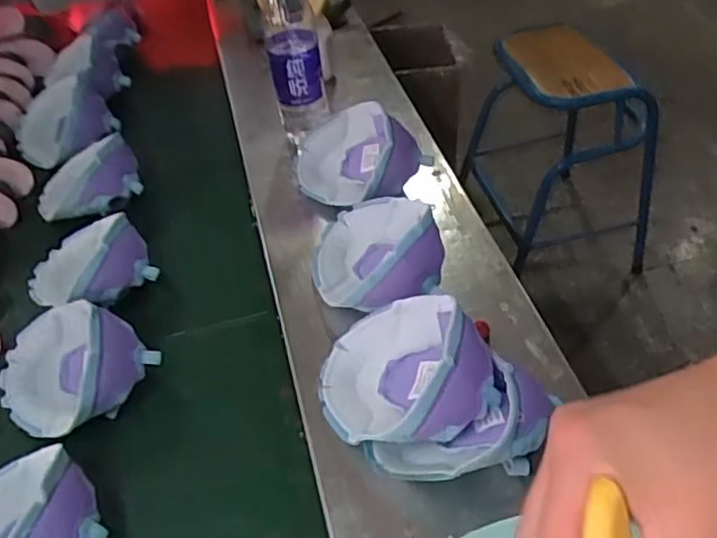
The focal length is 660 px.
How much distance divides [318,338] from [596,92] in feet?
2.902

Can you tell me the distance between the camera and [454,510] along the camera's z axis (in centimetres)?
51.7

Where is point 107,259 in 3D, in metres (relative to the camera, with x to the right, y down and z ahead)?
(-0.255, -0.010, 0.667)

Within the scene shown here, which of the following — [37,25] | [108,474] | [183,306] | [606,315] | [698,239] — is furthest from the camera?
[698,239]

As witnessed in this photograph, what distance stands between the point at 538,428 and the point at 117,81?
2.468 feet

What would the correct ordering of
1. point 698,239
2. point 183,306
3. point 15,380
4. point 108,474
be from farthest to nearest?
1. point 698,239
2. point 183,306
3. point 15,380
4. point 108,474

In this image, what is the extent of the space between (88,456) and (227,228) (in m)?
0.300

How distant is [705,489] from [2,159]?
845 millimetres

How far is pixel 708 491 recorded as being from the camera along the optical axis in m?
0.225

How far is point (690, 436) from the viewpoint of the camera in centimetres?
23.0

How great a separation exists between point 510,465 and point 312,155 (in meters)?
0.443

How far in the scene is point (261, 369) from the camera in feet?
2.103

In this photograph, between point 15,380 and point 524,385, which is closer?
point 524,385

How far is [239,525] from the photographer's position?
1.767 feet

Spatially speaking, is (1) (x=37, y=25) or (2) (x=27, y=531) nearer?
(2) (x=27, y=531)

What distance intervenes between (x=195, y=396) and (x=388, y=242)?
24.3 cm

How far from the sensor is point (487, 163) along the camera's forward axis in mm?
1682

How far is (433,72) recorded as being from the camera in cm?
147.3

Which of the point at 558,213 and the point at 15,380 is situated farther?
the point at 558,213

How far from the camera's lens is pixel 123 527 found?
0.538 m

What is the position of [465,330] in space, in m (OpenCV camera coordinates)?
(0.086, 0.049, 0.526)

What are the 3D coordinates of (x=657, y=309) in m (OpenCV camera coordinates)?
(0.694, 0.093, 1.522)

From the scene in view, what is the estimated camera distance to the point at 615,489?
9.07 inches
